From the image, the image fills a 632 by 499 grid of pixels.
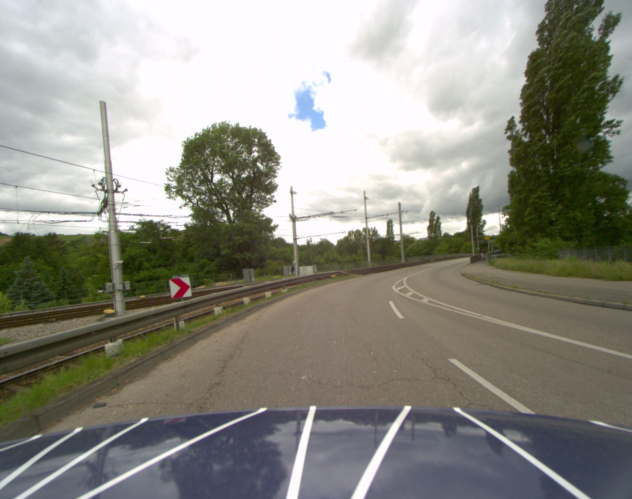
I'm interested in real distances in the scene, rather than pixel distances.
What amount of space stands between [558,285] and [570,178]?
19.6 meters

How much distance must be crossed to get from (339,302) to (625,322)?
7.87 meters

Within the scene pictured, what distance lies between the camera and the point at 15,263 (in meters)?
68.7

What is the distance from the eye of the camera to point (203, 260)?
40.7 m

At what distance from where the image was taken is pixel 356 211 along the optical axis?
30.8 m

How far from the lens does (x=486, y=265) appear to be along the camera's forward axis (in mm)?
30900

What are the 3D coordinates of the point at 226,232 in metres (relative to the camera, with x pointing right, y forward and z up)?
(-13.04, 40.54, 2.39)

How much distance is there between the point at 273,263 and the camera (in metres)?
38.9

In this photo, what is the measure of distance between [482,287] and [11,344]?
21.2m

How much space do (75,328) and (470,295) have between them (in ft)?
59.8

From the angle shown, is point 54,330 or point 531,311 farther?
point 54,330

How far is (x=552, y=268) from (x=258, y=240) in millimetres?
33514

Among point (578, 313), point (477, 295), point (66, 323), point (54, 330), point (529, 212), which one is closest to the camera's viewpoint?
point (578, 313)

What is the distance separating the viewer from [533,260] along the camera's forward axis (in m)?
21.8

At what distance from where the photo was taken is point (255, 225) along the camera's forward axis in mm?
40677

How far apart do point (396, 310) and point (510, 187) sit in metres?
26.9

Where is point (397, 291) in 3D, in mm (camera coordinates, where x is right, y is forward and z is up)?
(4014, 13861, -2101)

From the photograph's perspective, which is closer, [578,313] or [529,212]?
[578,313]

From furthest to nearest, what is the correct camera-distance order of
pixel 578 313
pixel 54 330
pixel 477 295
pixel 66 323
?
pixel 66 323 → pixel 54 330 → pixel 477 295 → pixel 578 313

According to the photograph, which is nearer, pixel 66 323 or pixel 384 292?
pixel 384 292

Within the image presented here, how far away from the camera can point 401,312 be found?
833 centimetres

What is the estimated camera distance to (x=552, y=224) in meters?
27.2

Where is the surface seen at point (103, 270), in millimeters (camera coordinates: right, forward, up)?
(-36748, 47884, -3638)
